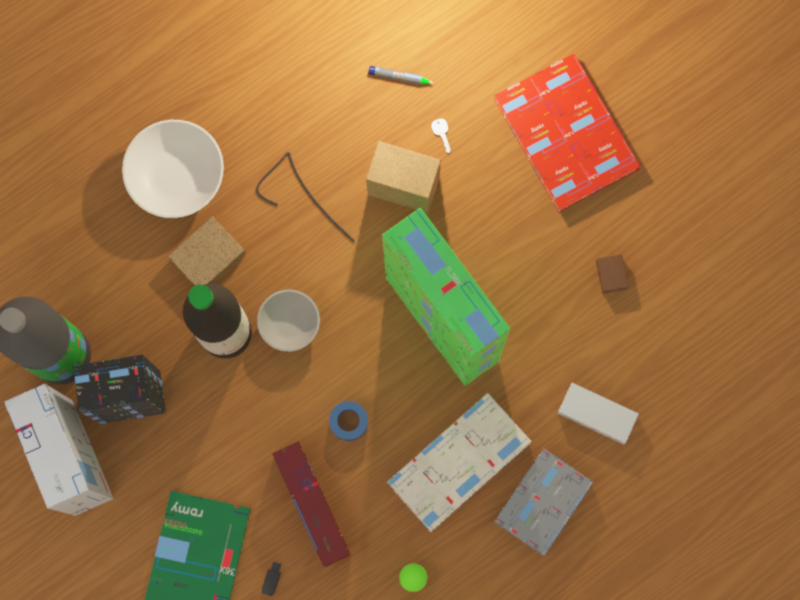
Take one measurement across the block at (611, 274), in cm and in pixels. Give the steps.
Physical size: about 5.3 cm
Endpoints: (608, 256), (615, 291)
Size in pixels = sqrt((615 - 608)^2 + (291 - 256)^2) = 36 px
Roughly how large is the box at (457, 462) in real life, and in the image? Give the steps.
Physical size: about 18.9 cm
Endpoints: (409, 506), (509, 417)
Size in pixels = sqrt((509 - 409)^2 + (506 - 417)^2) = 134 px
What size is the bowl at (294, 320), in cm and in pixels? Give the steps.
Physical size: about 9.0 cm
Endpoints: (257, 320), (319, 320)
Size in pixels = 319 - 257 = 62 px
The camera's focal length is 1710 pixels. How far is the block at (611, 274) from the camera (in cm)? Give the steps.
Depth = focal length * physical size / size in pixels = 1710 * 5.3 / 36 = 251.8 cm
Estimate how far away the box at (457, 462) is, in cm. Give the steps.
Depth = focal length * physical size / size in pixels = 1710 * 18.9 / 134 = 241.2 cm
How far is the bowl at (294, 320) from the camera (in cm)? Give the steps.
Depth = focal length * physical size / size in pixels = 1710 * 9.0 / 62 = 248.2 cm
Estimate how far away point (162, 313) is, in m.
2.494
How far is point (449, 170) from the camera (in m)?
2.528
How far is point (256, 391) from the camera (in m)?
2.472
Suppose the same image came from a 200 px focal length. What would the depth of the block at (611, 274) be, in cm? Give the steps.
Depth = focal length * physical size / size in pixels = 200 * 5.3 / 36 = 29.4 cm
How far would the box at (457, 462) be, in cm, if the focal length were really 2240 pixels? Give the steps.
Depth = focal length * physical size / size in pixels = 2240 * 18.9 / 134 = 315.9 cm
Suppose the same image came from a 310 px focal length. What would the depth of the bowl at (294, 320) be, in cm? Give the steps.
Depth = focal length * physical size / size in pixels = 310 * 9.0 / 62 = 45.0 cm
